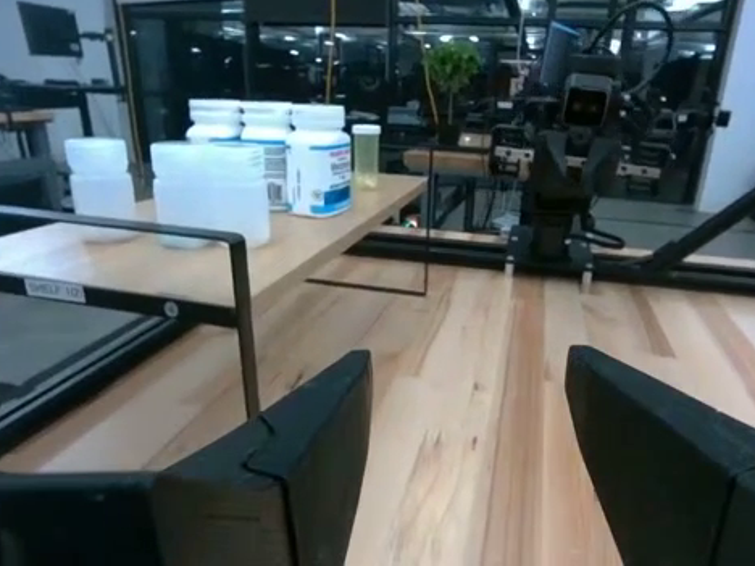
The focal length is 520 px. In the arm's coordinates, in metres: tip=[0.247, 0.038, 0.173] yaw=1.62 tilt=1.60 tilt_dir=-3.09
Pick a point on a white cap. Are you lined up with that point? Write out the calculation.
White cap: pixel (97, 155)
Going straight down, the gripper lands: below the image
Error right in the image ≈ -0.203 m
Error up in the image ≈ 0.218 m
Image right, in the arm's axes = (cos(yaw), sin(yaw)) = (cos(1.62), sin(1.62)) = (-0.049, 0.999)
Image up, in the arm's axes = (-sin(yaw), cos(yaw)) = (-0.999, -0.049)
Move = error right · image right + error up · image up = -0.203 · (-0.049, 0.999) + 0.218 · (-0.999, -0.049) = (-0.208, -0.213) m
Target = tip + move = (0.247, 0.038) + (-0.208, -0.213) = (0.039, -0.175) m
Length of the move = √((-0.208)² + (-0.213)²) = 0.298 m
Lined up (within 0.02 m)? 0.298 ≥ 0.02, so no
